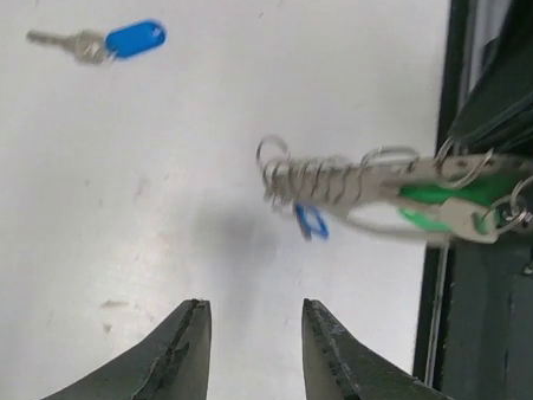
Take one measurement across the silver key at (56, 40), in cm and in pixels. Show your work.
Real span ≈ 5.7 cm
Edges: (27, 33), (108, 52)
Apparent span = √((108 - 27)² + (52 - 33)²) = 83 px
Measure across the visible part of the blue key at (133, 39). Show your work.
Real span ≈ 4.7 cm
Edges: (107, 48), (164, 29)
Apparent span = √((164 - 107)² + (48 - 29)²) = 60 px
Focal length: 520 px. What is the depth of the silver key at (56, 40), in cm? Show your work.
Distance from the camera = focal length · real span / apparent span = 520 · 5.7 / 83 = 35.7 cm
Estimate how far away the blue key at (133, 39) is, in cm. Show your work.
Distance from the camera = focal length · real span / apparent span = 520 · 4.7 / 60 = 40.7 cm
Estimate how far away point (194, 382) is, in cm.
11.3
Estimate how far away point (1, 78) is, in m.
0.352
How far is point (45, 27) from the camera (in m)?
0.370
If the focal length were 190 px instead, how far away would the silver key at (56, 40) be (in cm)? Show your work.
Distance from the camera = focal length · real span / apparent span = 190 · 5.7 / 83 = 13.0 cm
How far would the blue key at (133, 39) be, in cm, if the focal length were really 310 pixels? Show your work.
Distance from the camera = focal length · real span / apparent span = 310 · 4.7 / 60 = 24.3 cm
